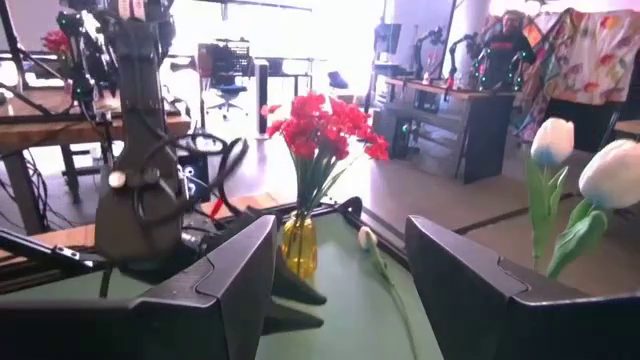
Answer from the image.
Relative to the gripper, is the tulip at pixel [610, 178] on the left?
No.
What's the left-right separation from the fingertips to the leaf at pixel [578, 239]? I need it in cm. A rough figure will do.
17 centimeters right.
How far ahead, along the approach direction, is the leaf at pixel [578, 239] from the gripper fingers? I need it in cm. A rough figure will do.
Around 10 centimeters.
